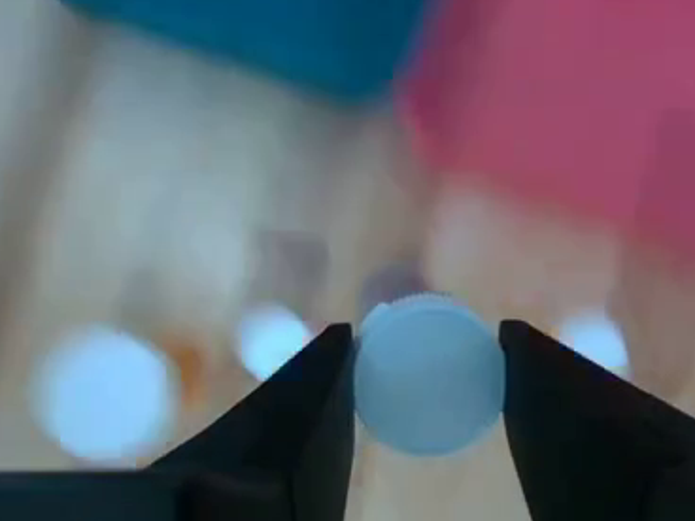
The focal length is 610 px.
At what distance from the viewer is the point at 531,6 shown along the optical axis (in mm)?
295

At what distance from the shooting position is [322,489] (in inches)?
2.90

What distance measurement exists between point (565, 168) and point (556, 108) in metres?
0.030

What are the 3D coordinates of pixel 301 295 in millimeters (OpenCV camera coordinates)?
(-21, 16, 286)

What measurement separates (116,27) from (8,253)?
11.9cm

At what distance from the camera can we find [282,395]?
0.077m

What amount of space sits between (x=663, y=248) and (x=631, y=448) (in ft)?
0.842

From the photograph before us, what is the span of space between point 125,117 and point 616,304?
249 mm

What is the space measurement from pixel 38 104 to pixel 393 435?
26.8 cm

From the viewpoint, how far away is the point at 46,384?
0.701 ft

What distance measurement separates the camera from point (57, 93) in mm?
294

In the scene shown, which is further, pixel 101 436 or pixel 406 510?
pixel 406 510

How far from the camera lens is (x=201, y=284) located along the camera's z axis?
0.941 ft

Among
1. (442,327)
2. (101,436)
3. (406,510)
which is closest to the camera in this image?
(442,327)

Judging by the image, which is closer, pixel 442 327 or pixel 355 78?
pixel 442 327

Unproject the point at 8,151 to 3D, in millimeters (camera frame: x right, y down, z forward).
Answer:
(-160, -51, 292)

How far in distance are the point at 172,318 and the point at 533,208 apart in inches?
6.95

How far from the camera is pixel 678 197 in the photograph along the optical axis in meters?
0.287

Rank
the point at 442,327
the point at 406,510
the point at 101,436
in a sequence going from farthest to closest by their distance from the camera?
1. the point at 406,510
2. the point at 101,436
3. the point at 442,327

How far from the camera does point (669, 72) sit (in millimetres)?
293

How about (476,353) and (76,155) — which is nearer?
(476,353)

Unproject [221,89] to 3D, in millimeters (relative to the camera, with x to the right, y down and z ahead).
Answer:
(-60, -82, 293)

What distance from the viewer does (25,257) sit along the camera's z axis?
0.945 ft
